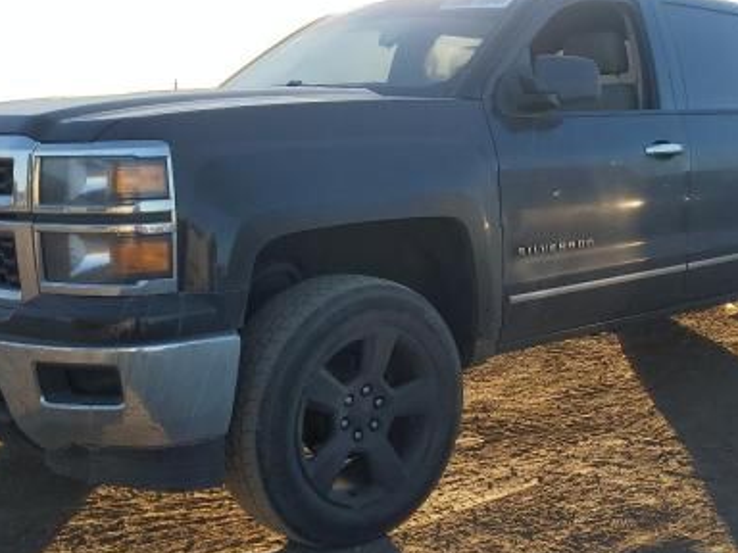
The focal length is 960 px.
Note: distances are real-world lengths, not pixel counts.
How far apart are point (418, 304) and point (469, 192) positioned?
0.46m

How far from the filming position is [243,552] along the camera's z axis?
3212 mm

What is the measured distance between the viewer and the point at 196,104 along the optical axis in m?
3.10

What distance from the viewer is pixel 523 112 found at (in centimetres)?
363

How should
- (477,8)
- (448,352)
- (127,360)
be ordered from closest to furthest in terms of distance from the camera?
(127,360)
(448,352)
(477,8)

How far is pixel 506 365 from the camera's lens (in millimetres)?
5610

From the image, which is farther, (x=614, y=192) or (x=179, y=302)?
(x=614, y=192)

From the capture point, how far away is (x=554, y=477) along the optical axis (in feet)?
12.5

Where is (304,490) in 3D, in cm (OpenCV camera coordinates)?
(-20, 68, 303)

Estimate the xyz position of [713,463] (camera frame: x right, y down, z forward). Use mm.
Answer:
(1465, 796, 3958)

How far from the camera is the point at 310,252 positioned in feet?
11.1

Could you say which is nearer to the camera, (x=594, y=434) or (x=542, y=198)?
(x=542, y=198)

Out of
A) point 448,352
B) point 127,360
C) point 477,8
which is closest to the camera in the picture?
point 127,360

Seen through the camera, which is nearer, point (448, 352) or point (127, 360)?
point (127, 360)

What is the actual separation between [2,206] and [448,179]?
1.44 m

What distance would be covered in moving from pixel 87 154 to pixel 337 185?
77 cm

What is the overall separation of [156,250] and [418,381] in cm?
106

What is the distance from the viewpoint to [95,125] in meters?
2.77

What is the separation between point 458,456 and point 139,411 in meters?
1.78

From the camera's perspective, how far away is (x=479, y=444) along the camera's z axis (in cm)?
426

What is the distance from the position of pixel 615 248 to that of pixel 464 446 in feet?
3.62

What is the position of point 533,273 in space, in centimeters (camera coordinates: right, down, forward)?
(64, -1, 371)

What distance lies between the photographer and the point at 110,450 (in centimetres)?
283
